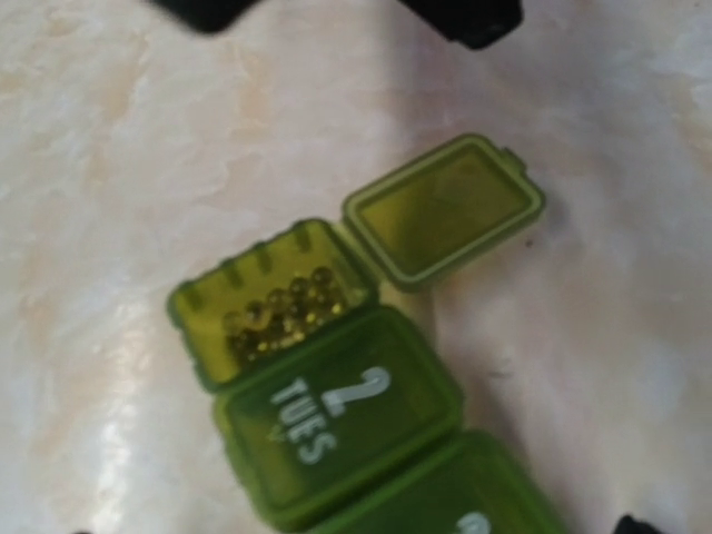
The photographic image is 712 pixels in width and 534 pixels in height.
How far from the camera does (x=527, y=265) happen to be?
137 millimetres

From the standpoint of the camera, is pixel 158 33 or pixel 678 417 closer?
pixel 678 417

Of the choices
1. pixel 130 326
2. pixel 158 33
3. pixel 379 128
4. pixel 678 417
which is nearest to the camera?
pixel 678 417

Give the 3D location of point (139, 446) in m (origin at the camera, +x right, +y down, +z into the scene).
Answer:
(-0.048, 0.041, 0.122)

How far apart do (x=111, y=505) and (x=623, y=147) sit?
0.541 ft

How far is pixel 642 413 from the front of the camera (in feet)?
0.375

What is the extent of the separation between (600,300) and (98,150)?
158 millimetres

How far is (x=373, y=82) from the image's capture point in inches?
7.10

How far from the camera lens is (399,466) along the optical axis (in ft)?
0.299

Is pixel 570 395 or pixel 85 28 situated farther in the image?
pixel 85 28

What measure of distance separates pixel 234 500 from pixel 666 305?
0.361ft

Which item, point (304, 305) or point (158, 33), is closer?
point (304, 305)

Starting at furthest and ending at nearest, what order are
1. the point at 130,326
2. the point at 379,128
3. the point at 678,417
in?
1. the point at 379,128
2. the point at 130,326
3. the point at 678,417

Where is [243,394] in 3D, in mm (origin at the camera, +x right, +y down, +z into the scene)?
(-19, 23, 100)

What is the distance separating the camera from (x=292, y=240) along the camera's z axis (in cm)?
12.2

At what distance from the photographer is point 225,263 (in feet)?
0.392

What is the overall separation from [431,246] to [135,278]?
80 mm

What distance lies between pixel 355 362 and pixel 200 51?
0.150 metres

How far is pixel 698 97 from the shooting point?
0.165m

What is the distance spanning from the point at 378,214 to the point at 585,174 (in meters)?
0.066

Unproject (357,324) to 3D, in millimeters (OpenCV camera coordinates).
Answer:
(1, 11, 106)

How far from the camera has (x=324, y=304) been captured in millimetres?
116

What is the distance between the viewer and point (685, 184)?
0.146 m
